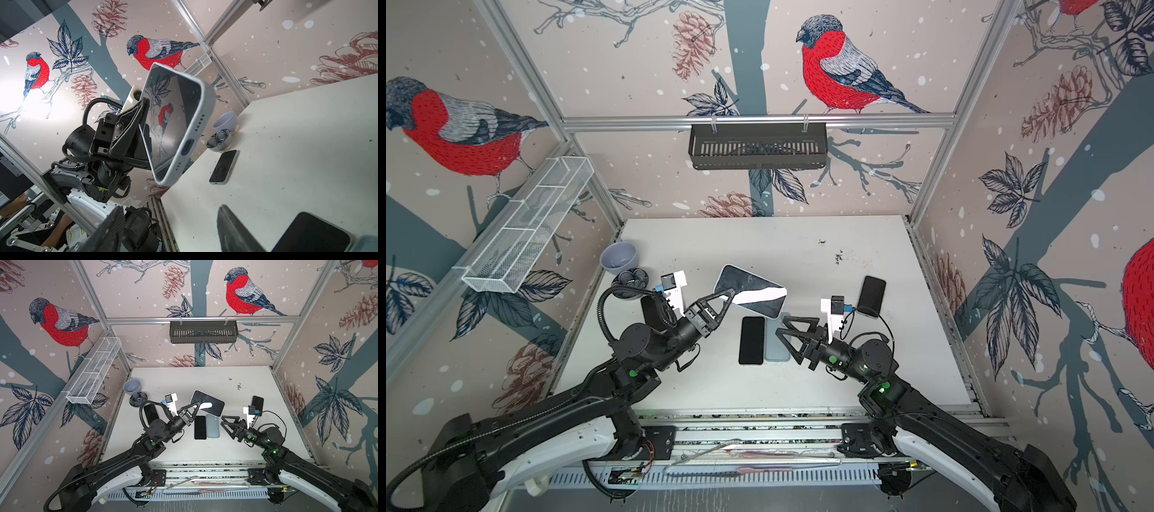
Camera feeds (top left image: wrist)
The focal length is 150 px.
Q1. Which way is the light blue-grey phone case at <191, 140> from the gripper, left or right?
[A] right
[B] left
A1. [A]

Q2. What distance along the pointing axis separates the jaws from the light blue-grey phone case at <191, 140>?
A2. 0.012 m.

